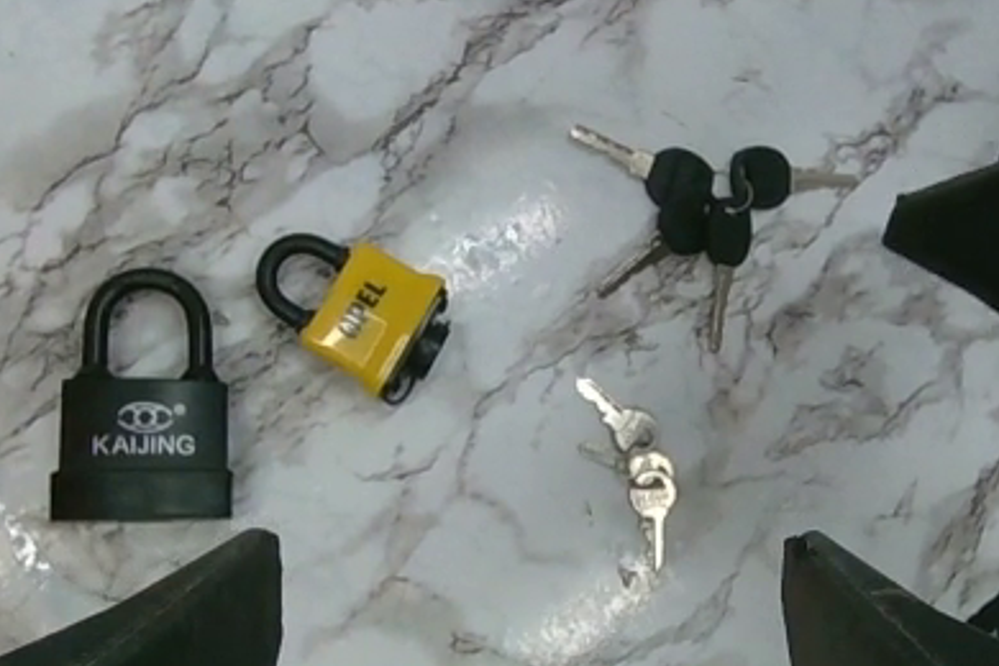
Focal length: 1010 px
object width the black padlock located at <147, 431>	5.2 cm
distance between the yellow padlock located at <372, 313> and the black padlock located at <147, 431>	8.5 cm
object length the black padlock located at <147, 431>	8.8 cm
